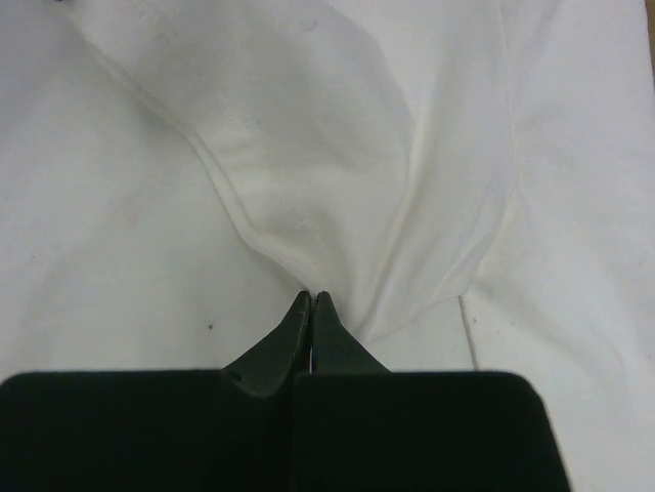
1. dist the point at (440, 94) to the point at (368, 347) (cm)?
I get 11.4 cm.
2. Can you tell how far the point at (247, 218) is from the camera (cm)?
Maybe 16.4 cm.
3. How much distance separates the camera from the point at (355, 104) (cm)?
It's 15.2 cm away.
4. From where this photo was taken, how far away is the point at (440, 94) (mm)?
168 mm, roughly.
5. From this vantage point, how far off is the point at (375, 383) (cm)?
It's 3.3 cm away.
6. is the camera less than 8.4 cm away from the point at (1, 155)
Nope.
